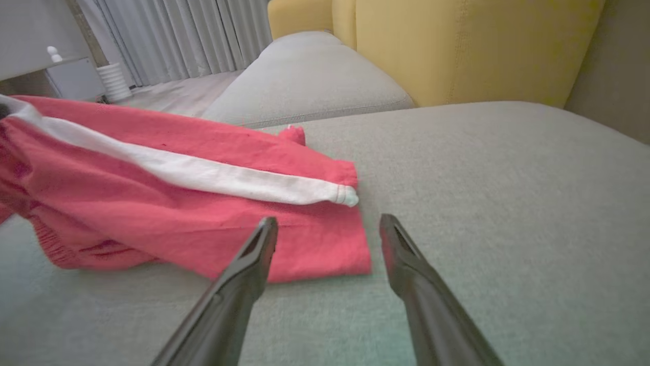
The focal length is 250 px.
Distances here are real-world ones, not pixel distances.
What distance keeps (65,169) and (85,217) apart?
0.131 ft

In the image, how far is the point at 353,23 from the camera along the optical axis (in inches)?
58.61

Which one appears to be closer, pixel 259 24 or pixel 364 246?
pixel 364 246

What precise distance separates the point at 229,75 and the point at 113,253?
3.552 m

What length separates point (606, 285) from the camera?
0.141 meters

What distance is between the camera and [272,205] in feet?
0.622

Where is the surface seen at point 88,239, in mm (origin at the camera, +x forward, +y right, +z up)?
(170, -166, -40)

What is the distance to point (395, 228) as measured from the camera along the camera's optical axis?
0.314 feet

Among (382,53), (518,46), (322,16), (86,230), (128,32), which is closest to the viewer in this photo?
(86,230)

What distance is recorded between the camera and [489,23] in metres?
0.475

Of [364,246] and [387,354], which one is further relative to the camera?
[364,246]

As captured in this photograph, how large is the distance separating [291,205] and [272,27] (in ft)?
9.465

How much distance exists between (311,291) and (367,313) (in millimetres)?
38

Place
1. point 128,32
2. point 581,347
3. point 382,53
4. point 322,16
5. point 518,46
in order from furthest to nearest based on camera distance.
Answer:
point 128,32 > point 322,16 > point 382,53 > point 518,46 > point 581,347

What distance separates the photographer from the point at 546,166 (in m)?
0.242

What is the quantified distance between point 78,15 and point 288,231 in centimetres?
377.1

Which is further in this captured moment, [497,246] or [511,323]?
[497,246]

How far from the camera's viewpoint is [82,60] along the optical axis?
7.599 ft

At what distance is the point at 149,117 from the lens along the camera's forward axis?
21.2 centimetres

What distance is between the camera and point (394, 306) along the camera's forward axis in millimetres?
147

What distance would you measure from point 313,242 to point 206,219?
0.075 metres

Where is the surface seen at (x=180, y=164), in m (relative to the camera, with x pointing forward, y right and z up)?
(0.196, -0.112, 0.014)

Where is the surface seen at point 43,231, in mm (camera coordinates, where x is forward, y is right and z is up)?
(168, -200, -33)
